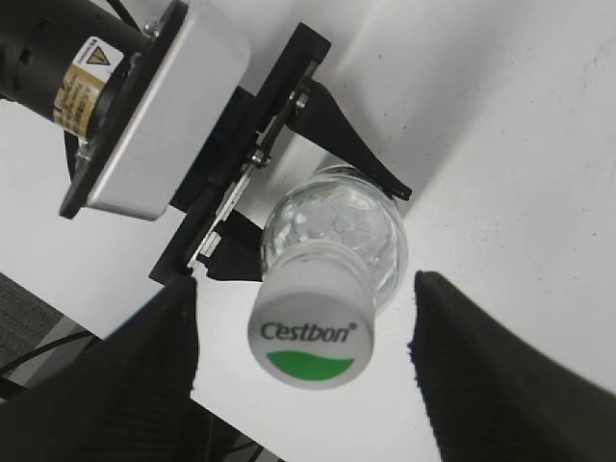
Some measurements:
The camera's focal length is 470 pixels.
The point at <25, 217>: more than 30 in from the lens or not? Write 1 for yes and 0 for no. 0
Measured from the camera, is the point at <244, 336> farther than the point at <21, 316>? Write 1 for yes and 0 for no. 0
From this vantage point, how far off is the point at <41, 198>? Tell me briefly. Maybe 13.1 in.
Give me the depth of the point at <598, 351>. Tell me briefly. Looks like 11.1 in.
